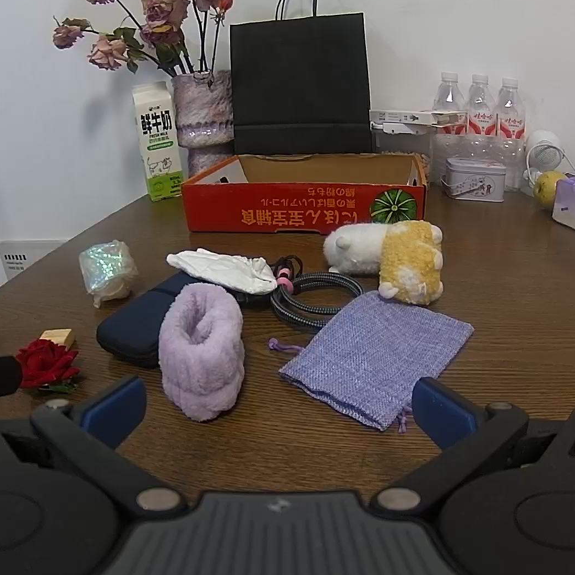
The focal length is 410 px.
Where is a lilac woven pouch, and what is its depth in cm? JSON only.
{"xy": [375, 360], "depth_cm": 27.8}
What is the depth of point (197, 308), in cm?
29.1
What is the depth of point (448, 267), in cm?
42.0
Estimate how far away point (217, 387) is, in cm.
23.6
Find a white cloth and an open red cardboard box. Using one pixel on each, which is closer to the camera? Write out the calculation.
White cloth: pixel (225, 268), depth ≈ 37.0 cm
Open red cardboard box: pixel (300, 207), depth ≈ 51.0 cm
Compare the depths: 37.0 < 51.0
Answer: white cloth
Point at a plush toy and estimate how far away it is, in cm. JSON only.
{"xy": [389, 259], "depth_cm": 34.8}
